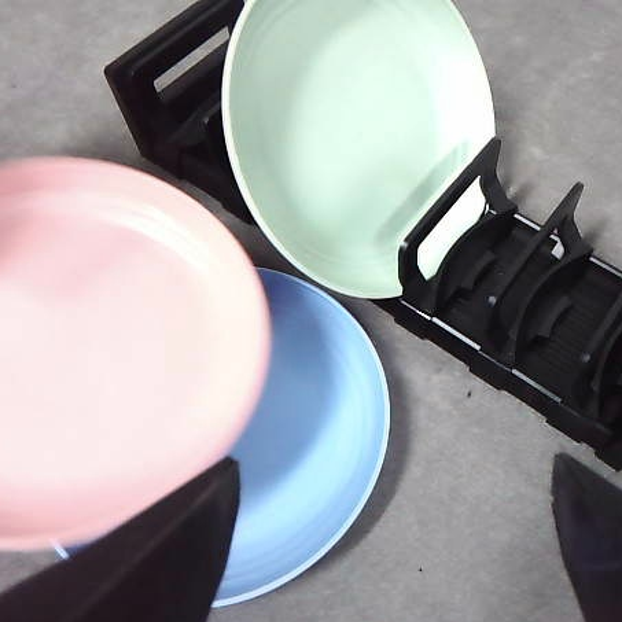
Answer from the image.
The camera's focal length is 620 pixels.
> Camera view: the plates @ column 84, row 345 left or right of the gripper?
That's left.
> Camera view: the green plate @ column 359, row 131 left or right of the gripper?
That's left.
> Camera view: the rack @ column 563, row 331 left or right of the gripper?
That's right.
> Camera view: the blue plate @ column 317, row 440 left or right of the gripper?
That's left.
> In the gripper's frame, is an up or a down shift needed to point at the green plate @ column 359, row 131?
Move up.
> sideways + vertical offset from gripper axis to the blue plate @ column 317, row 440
Go 0.046 m left and 0.121 m down.
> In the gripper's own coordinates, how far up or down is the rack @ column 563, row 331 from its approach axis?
The TCP, moving up or down in the gripper's frame to center on the rack @ column 563, row 331, needs to go 0.075 m down.
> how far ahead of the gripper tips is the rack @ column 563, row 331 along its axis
The rack @ column 563, row 331: 0.268 m.
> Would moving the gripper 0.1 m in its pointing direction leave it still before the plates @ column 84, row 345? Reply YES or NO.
YES
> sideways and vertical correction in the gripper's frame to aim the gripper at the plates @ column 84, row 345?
Move the gripper 0.162 m left and 0.054 m down.
